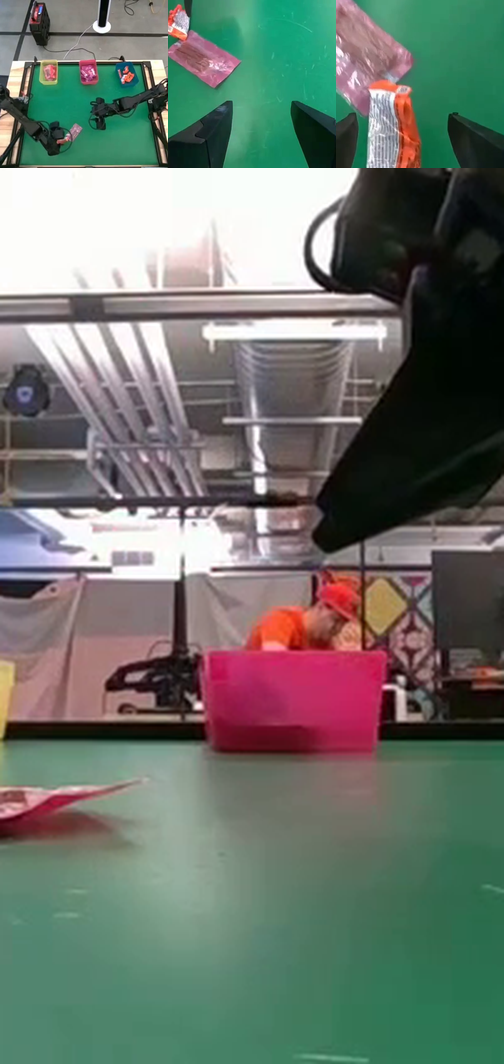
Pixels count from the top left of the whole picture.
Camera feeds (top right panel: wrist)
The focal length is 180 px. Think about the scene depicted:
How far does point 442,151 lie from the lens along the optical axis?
14.8 cm

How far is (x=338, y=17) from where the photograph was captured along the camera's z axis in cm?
14.3

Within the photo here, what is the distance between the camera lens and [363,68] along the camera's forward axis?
139 mm

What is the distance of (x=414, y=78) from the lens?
0.505 feet

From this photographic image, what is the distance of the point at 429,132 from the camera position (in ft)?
0.49

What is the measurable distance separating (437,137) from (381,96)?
6.1 centimetres

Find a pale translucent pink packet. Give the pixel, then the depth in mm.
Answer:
(338, 48), 137 mm

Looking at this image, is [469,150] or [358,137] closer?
[469,150]

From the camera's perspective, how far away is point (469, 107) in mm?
164

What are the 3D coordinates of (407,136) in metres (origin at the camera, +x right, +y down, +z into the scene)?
(-0.009, 0.036, 0.123)

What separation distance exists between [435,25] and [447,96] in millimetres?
66

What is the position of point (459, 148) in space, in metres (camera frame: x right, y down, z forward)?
(0.020, 0.033, 0.096)

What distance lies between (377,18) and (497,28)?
11.8cm

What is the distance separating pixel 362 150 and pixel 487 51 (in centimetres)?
14.2

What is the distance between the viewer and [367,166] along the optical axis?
0.12 metres

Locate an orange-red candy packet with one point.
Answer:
[391,141]

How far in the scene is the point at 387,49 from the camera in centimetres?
15.1

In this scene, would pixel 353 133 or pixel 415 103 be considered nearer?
pixel 353 133

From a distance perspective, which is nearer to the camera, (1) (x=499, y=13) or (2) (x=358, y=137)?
(2) (x=358, y=137)
